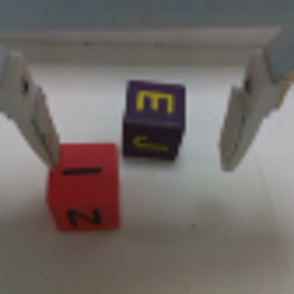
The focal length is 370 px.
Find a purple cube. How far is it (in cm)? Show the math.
Location: (155, 117)
Edge pixels: (151, 154), (157, 84)
Apparent span = sqrt((157 - 151)^2 + (154 - 84)^2) = 70 px
True span ≈ 4.1 cm
Distance from the camera = focal length * true span / apparent span = 370 * 4.1 / 70 = 21.7 cm
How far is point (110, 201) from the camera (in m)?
0.170
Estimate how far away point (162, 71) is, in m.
0.267
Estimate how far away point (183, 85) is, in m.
0.217
